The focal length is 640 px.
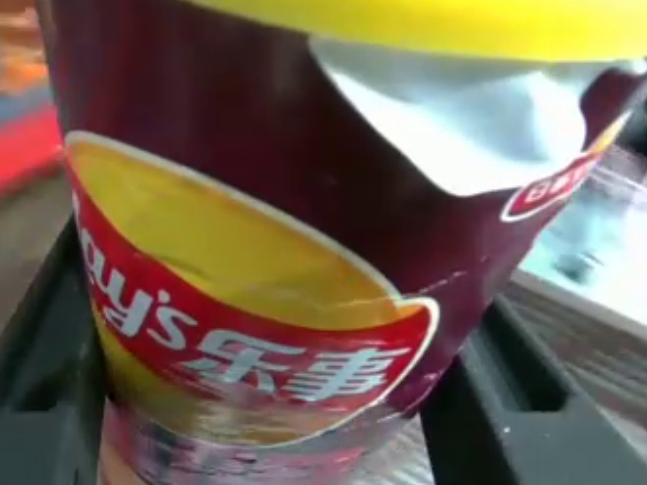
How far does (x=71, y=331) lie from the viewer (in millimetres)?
88

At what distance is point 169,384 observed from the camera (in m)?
0.08

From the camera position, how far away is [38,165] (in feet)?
1.37

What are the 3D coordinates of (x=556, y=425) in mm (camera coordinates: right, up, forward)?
(28, -23, 85)

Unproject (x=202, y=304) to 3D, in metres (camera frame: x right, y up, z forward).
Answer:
(-0.013, -0.006, 0.066)

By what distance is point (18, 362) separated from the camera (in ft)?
0.27

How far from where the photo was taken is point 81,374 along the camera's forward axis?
0.08m

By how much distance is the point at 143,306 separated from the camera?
0.07 m

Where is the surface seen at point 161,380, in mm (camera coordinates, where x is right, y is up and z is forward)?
(-21, -17, 79)

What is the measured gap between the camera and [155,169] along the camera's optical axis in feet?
0.18

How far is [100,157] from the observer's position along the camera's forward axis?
0.06 meters

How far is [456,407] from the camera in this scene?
95 millimetres
